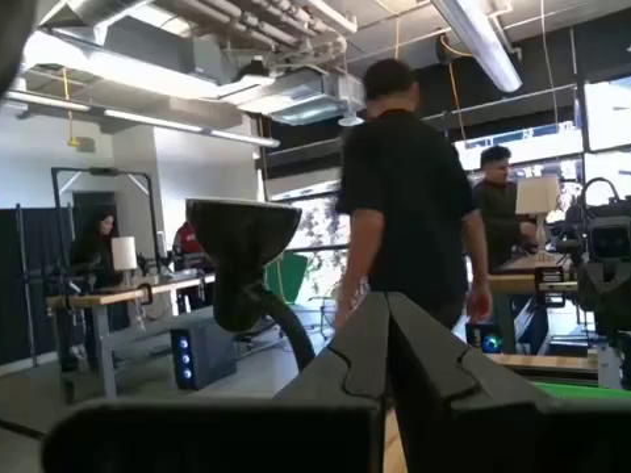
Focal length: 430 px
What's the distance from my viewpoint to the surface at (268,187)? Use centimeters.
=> Around 554.3 cm.
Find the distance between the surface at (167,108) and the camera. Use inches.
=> Approximately 187.6 in.
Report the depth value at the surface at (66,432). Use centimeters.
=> I'd estimate 3.8 cm.
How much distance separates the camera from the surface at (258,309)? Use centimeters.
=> 47.0 cm, roughly.
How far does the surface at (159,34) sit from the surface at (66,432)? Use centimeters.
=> That's roughly 416.4 cm.
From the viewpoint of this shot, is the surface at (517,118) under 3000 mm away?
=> no
